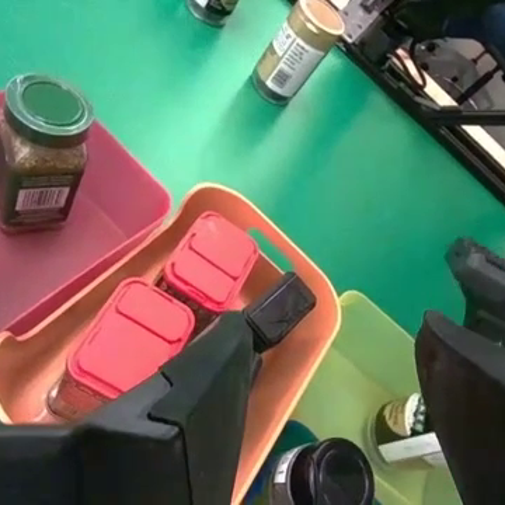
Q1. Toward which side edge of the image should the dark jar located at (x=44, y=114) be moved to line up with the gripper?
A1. right

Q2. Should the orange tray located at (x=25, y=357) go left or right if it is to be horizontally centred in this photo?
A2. right

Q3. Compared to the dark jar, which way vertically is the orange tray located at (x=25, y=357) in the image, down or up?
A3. down

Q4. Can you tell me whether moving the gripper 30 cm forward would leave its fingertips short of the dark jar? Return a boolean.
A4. false

